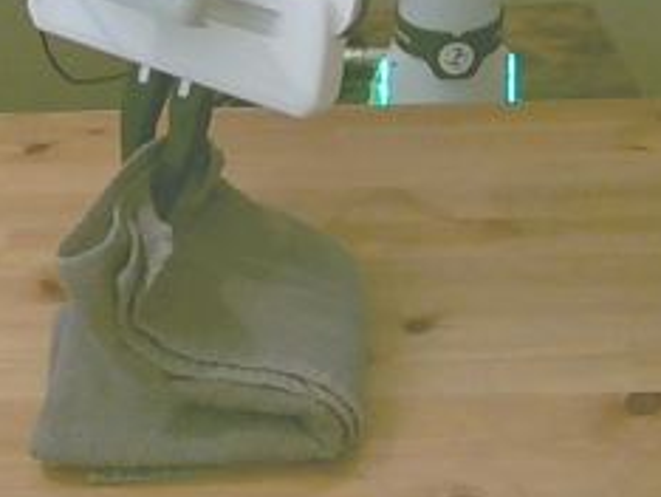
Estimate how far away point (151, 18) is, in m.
0.65
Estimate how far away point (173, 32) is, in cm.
64.3
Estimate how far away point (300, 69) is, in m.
0.61
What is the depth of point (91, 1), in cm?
66.1
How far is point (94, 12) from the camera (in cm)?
66.2
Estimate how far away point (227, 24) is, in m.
0.63
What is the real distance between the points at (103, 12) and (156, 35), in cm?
3.8
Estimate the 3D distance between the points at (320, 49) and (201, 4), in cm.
7.7
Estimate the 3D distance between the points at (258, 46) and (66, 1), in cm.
13.0
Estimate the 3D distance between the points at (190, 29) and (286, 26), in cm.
6.0
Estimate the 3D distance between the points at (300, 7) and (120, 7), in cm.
11.6
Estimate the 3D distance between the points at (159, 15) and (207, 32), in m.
0.03
